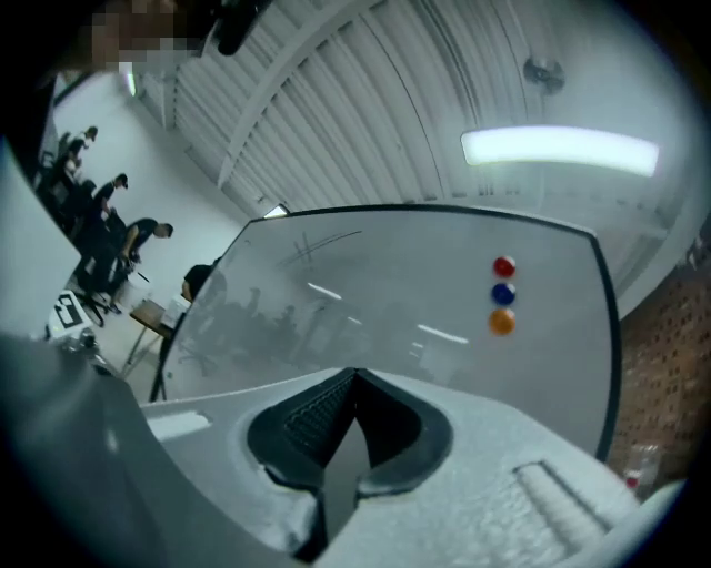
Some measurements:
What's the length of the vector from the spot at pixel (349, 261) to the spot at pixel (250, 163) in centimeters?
290.2 centimetres.
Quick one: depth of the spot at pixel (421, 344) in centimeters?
18.3 centimetres.
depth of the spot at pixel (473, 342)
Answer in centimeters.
16.0 centimetres.
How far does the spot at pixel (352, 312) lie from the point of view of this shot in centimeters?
24.1 centimetres.
